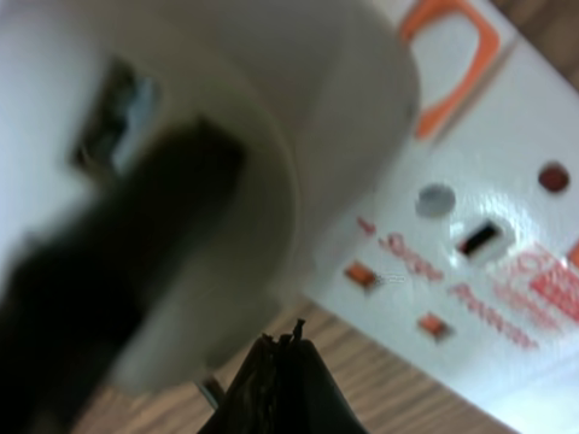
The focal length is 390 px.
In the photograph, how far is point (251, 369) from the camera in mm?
75

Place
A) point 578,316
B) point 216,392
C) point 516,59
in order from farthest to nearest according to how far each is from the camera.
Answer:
point 216,392, point 578,316, point 516,59

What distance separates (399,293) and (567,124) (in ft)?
0.15

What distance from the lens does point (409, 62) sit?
2.47 inches

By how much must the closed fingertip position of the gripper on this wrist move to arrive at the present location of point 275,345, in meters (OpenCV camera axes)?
(-0.004, -0.006, -0.007)

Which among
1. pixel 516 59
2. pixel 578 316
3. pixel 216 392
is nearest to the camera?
pixel 516 59

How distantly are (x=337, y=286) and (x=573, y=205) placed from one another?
0.05 meters

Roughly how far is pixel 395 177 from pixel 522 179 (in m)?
0.02

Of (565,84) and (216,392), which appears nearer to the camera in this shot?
(565,84)

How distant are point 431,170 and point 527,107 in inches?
0.74

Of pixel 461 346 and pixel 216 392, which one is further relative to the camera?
pixel 216 392

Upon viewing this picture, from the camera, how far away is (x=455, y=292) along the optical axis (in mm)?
86

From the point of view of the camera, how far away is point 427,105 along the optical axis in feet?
0.21

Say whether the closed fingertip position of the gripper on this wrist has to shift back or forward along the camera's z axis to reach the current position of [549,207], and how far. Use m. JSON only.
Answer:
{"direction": "back", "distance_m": 0.023}

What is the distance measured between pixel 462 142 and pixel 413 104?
11 mm

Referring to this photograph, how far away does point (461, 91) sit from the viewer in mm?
64

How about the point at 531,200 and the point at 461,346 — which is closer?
the point at 531,200

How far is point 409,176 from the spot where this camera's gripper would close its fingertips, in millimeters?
53

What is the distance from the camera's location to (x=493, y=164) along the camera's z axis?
0.07m

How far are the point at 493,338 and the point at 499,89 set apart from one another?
0.191 feet

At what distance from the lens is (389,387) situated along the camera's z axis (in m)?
0.14

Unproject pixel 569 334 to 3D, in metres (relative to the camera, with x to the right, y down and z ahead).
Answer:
(0.064, 0.027, 0.088)

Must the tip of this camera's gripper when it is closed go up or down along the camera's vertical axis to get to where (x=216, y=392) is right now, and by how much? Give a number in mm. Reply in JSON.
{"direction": "down", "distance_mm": 33}

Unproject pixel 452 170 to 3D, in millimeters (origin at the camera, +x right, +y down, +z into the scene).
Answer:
(29, -8, 70)

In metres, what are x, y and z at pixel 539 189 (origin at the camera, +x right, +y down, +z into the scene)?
(0.046, -0.005, 0.071)

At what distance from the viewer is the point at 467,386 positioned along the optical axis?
0.326 feet

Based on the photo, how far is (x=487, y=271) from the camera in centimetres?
8.1
